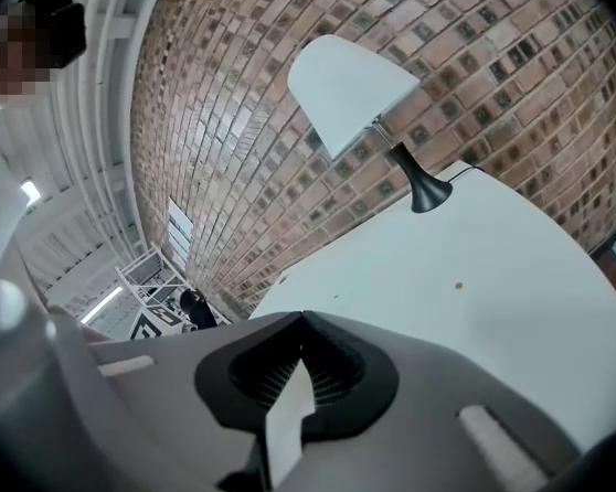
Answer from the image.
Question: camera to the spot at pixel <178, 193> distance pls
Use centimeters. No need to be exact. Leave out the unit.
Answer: 87

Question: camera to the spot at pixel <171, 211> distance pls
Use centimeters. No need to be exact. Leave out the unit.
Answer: 105

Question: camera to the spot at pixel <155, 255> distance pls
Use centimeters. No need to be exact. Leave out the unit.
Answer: 183

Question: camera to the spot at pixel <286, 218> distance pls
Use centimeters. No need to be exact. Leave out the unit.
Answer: 64

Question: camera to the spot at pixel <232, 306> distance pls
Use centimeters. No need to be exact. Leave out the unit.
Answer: 164

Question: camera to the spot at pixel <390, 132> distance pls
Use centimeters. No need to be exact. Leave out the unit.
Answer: 34

